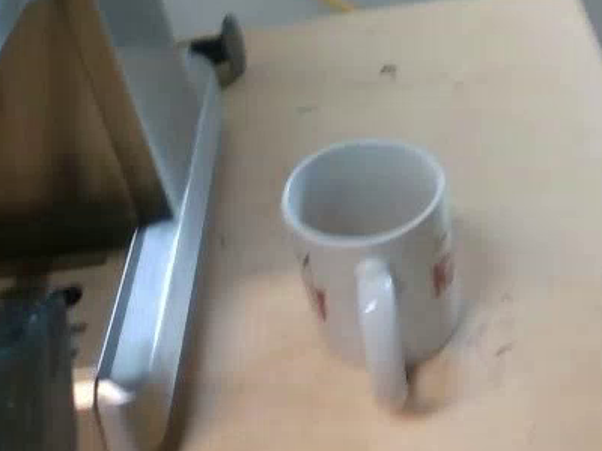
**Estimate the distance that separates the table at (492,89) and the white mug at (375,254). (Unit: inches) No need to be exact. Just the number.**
11

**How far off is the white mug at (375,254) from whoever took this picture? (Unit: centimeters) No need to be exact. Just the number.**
43

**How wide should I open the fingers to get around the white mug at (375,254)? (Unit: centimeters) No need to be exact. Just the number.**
7

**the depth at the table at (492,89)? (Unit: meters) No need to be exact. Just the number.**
0.67

